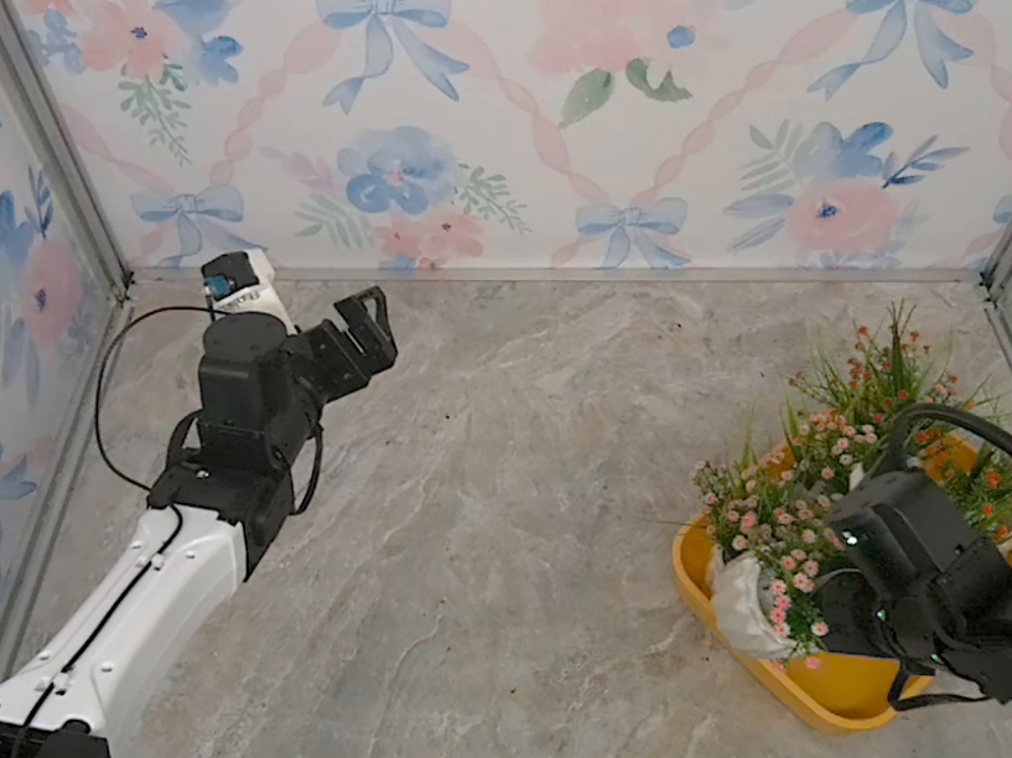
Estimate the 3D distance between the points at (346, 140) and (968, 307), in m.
0.818
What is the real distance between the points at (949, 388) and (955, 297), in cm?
33.9
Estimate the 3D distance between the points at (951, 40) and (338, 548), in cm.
85.9
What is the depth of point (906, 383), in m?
0.925
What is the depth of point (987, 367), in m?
1.140
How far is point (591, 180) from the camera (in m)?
1.157
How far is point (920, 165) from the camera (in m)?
1.137
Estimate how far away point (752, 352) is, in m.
1.150
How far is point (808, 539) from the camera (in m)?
0.658
